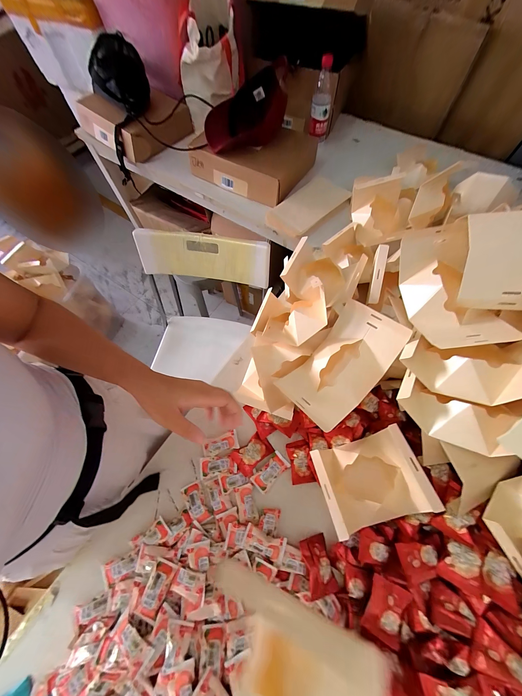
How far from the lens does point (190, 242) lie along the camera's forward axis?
72.3cm

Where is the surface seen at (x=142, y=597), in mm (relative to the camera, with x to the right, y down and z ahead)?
(-191, 401, 392)

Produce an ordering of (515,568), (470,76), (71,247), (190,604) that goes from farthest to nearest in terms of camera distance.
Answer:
1. (71,247)
2. (470,76)
3. (190,604)
4. (515,568)

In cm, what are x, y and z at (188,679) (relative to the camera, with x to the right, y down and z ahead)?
(-10.0, 45.6, 33.6)

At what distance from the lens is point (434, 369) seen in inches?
15.32

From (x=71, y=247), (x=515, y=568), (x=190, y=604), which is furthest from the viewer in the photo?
(x=71, y=247)

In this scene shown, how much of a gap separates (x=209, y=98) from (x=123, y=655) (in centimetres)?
136.7

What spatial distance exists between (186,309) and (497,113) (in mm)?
1550

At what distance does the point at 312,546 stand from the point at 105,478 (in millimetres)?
365

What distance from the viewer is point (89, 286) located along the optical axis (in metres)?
1.22

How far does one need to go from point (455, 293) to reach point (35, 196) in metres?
2.29

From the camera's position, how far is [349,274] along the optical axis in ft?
1.86

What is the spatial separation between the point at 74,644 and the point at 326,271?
2.674 ft

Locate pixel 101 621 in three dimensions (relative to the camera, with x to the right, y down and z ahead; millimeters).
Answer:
(-257, 440, 393)

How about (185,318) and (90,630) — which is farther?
(185,318)

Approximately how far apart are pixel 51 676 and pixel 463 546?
649 millimetres

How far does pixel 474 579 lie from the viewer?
34.3 cm

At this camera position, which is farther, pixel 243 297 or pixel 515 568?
pixel 243 297

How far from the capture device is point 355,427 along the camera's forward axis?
0.49 meters

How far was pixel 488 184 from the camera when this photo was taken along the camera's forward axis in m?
0.65

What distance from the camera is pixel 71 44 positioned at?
881mm

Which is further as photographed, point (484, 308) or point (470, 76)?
point (470, 76)

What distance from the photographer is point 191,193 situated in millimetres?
852
